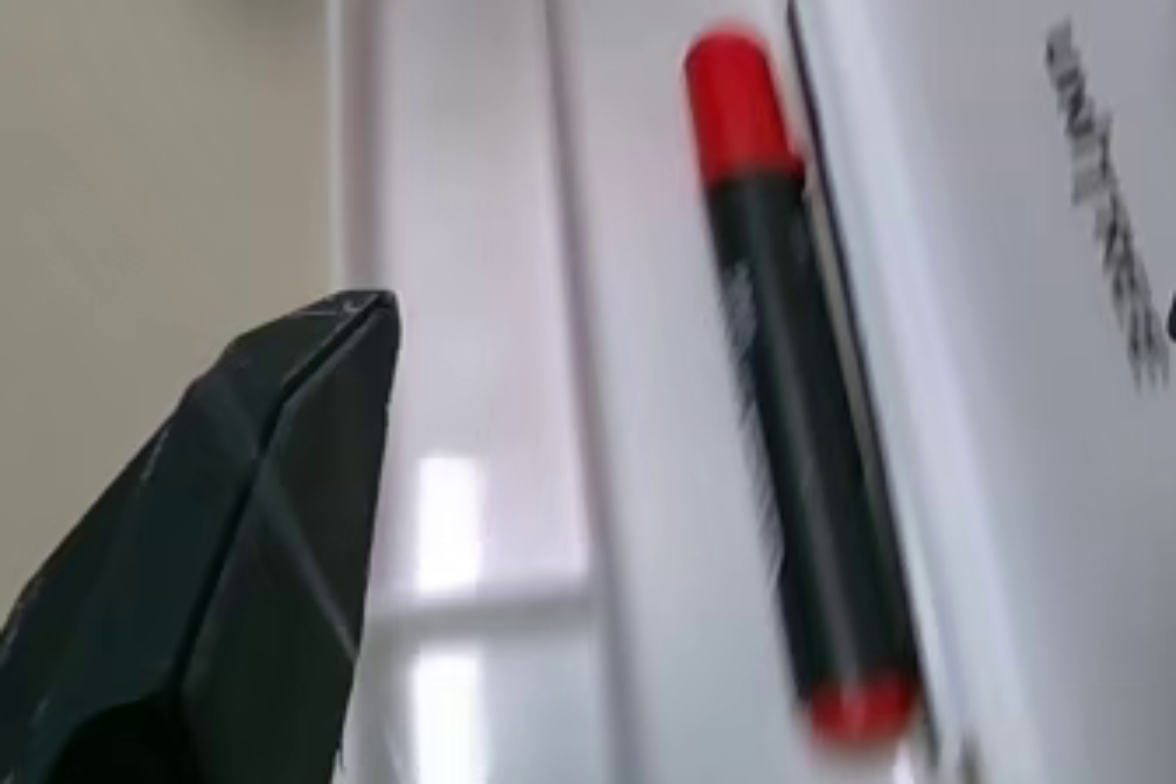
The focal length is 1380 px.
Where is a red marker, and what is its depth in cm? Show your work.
Location: (792, 369)
Endpoints: (736, 32), (869, 748)
Size in the image = √((869 - 736)² + (748 - 32)²) = 728 px
Actual size ≈ 12.1 cm
Depth = focal length · actual size / size in the image = 1380 · 12.1 / 728 = 22.9 cm
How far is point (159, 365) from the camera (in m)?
0.223
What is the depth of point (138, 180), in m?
0.238
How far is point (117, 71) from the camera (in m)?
0.247
